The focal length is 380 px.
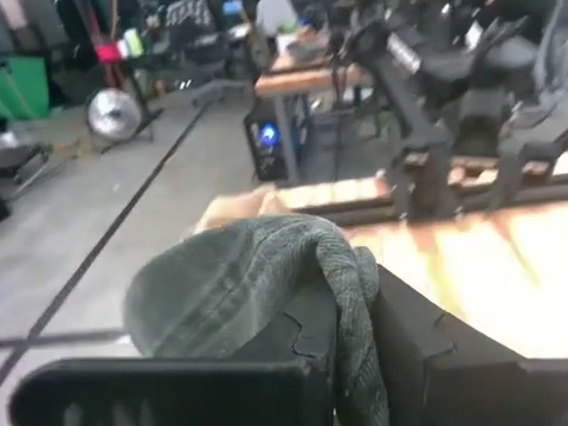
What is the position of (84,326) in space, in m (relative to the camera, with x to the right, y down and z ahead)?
(-1.008, 0.576, 2.030)

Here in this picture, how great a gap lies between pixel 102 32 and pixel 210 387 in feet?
17.840

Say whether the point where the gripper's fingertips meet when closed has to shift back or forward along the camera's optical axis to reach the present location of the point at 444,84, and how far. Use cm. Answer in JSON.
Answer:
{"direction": "forward", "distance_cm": 42.3}

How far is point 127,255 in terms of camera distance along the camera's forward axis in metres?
2.533

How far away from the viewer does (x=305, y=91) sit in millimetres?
1942

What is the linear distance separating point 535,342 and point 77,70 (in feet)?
17.953

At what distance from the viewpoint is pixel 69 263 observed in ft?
8.443

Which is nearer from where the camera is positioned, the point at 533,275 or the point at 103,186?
the point at 533,275

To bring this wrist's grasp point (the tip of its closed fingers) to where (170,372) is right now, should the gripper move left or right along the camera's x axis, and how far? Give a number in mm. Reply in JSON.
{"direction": "left", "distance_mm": 30}

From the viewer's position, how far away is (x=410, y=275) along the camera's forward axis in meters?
0.621

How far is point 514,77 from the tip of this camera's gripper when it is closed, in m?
0.479

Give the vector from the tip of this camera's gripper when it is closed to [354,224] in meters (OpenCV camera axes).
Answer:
(0.125, 0.003, 0.666)

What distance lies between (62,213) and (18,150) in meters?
1.346

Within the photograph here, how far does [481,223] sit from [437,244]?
106 mm

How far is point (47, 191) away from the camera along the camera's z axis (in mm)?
3685

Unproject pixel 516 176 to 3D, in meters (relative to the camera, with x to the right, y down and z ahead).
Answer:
(0.292, -0.045, 0.454)

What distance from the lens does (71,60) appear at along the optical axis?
4.766 meters

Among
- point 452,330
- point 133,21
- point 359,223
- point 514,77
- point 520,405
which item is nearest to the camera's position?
point 520,405

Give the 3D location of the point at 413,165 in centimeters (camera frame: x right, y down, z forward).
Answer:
(18.1, -6.7, 51.9)

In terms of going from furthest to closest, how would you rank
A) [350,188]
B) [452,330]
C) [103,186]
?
[103,186] → [350,188] → [452,330]

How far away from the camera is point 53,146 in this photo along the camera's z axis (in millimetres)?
4531

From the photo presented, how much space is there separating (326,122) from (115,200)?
186.5cm

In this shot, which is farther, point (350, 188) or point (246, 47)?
point (246, 47)

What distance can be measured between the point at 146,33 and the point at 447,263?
4.847 meters

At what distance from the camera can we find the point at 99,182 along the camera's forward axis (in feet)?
11.903

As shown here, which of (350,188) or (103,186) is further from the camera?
(103,186)

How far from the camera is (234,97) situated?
5.275m
